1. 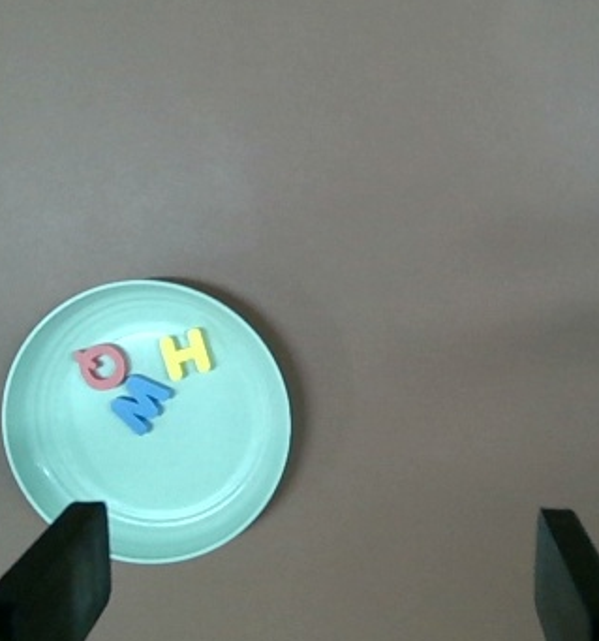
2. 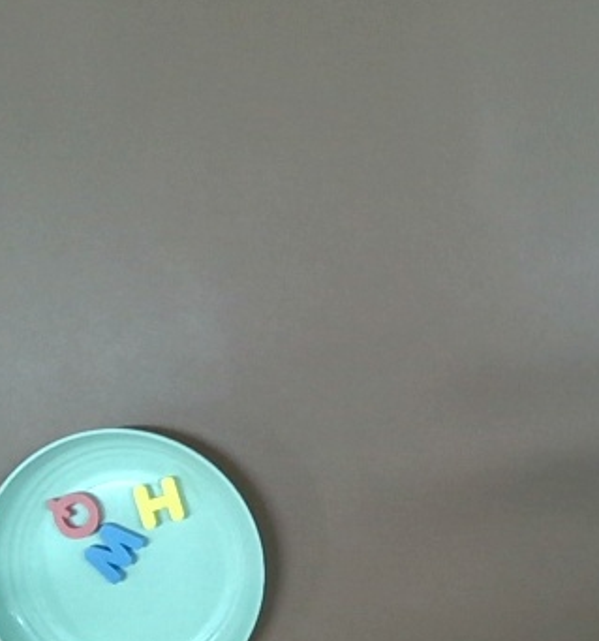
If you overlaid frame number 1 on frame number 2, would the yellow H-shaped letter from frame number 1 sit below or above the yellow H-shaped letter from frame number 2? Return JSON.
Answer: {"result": "above"}
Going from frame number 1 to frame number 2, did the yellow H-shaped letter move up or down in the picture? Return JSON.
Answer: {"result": "down"}
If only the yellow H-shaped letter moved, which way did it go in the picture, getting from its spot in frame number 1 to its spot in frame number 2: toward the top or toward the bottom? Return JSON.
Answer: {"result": "toward the bottom"}
